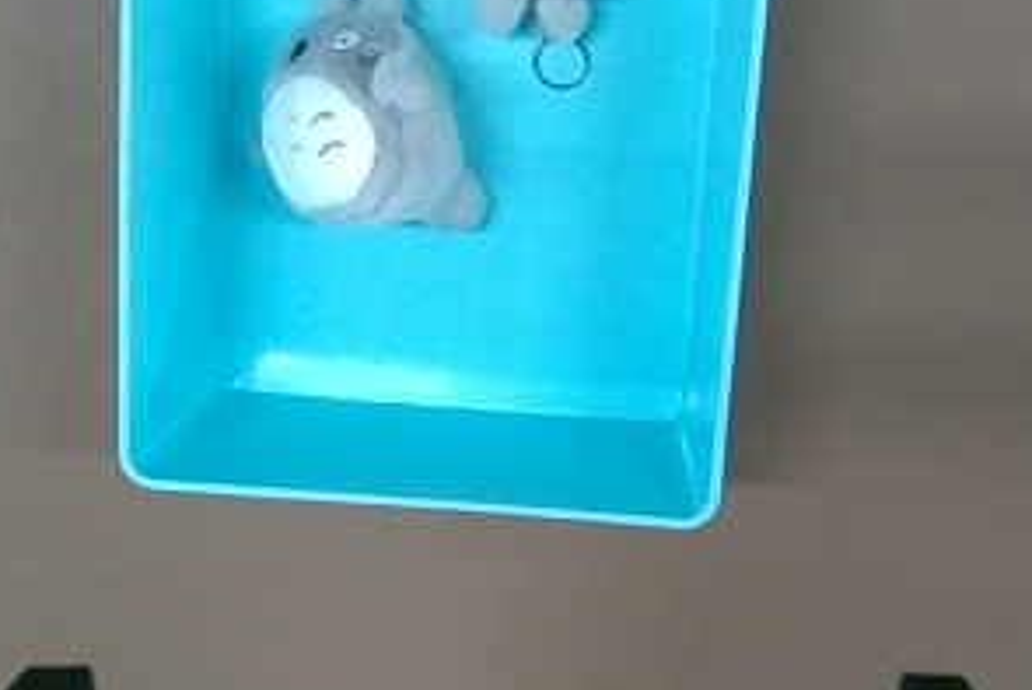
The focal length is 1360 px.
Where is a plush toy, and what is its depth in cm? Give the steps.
Location: (355, 117)
Opposite edges: (315, 12), (391, 223)
Span in the image = √((391 − 315)² + (223 − 12)²) = 224 px
True span ≈ 9.4 cm
Depth = focal length × true span ÷ span in the image = 1360 × 9.4 ÷ 224 = 57.1 cm
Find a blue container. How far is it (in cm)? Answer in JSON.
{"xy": [536, 366], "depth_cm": 63.6}
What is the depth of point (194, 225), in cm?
59.1
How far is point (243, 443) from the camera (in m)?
0.584
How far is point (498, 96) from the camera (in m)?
0.613
